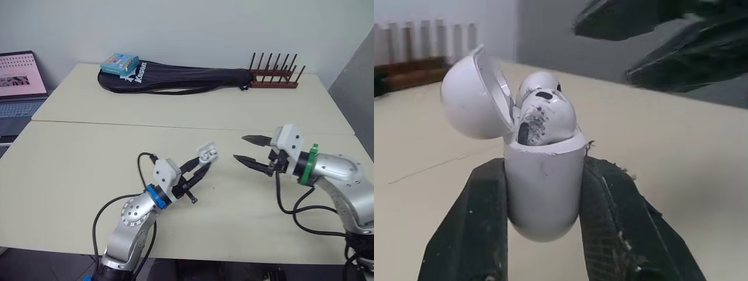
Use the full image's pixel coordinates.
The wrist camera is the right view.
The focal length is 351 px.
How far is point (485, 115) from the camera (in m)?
0.078
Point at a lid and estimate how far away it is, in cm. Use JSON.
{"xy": [473, 97], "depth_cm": 7.8}
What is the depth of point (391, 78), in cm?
59.4
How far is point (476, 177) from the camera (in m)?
0.082
